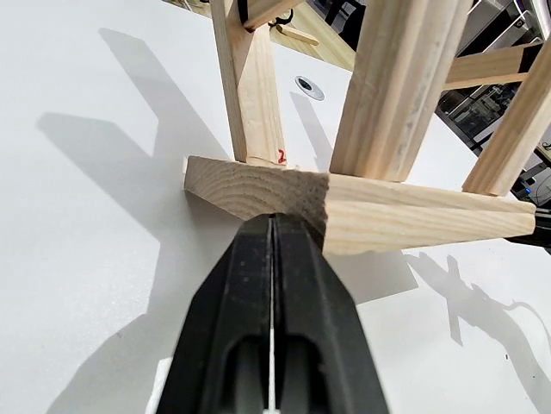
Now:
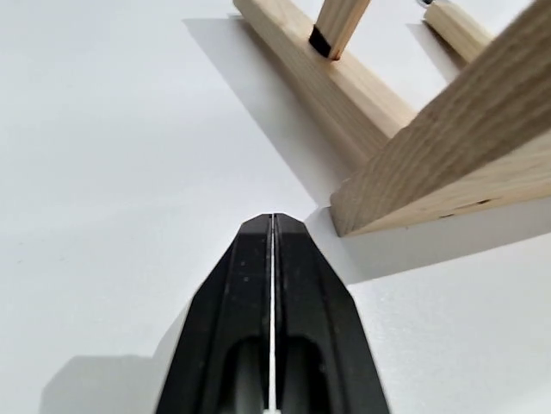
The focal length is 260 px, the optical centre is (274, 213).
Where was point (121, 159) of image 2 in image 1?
out of view
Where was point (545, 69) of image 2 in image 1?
moved
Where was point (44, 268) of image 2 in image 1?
out of view
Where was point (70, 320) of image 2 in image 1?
out of view
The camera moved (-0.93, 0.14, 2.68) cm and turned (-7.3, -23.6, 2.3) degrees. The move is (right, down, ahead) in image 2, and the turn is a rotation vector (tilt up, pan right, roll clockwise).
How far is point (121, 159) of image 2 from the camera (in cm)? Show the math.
Same point in image 1: out of view, so can't triangulate
Depth ≈ 14.6 cm
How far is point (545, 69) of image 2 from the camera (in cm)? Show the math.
Same point in image 1: it moved, so can't triangulate
Depth ≈ 6.4 cm
